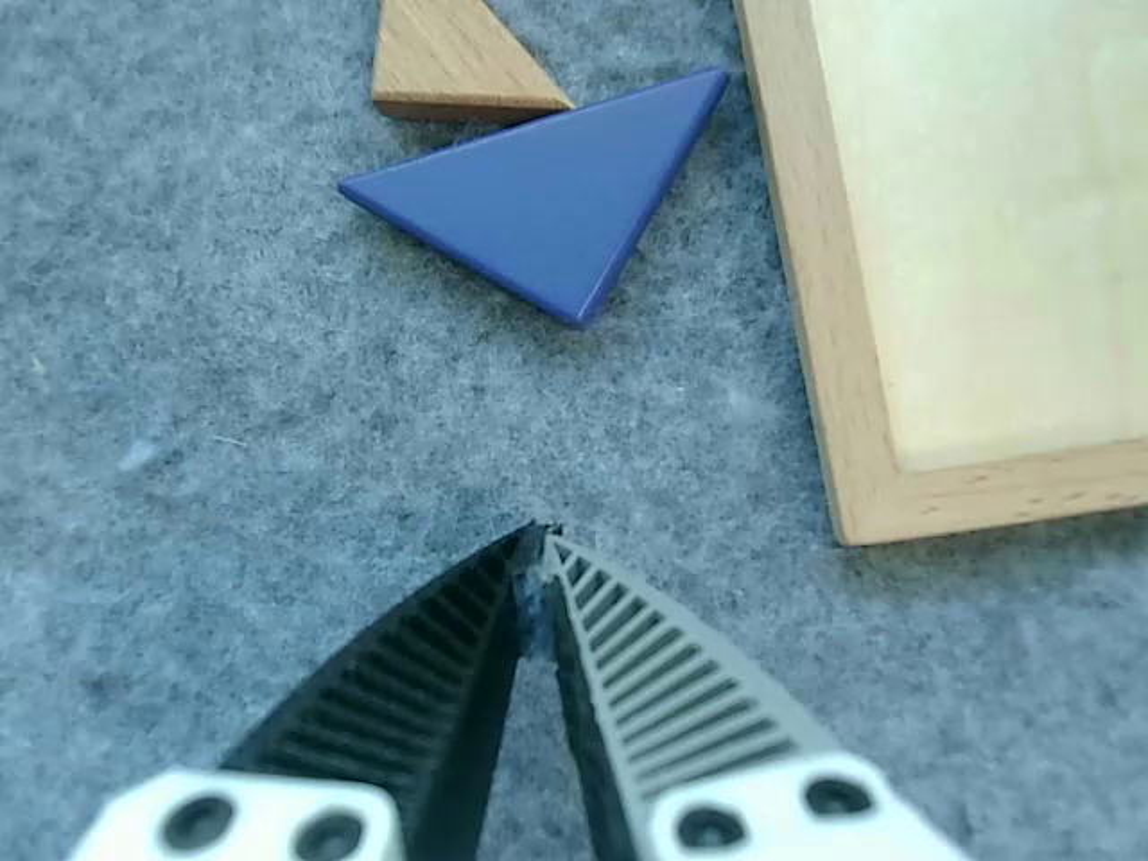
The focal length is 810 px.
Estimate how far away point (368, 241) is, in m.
0.14
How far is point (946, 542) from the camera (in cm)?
12.6
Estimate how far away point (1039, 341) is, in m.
0.12
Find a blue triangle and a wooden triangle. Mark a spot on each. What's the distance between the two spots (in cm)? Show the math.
Blue triangle: at (547, 200), depth ≈ 12.7 cm
Wooden triangle: at (460, 63), depth ≈ 13.2 cm
Difference in the image plane ≈ 2.7 cm
Depth difference = 13.2 - 12.7 = 0.5 cm
Distance = sqrt(difference in the image plane^2 + depth difference^2) = sqrt(2.7^2 + 0.5^2) = 2.7 cm
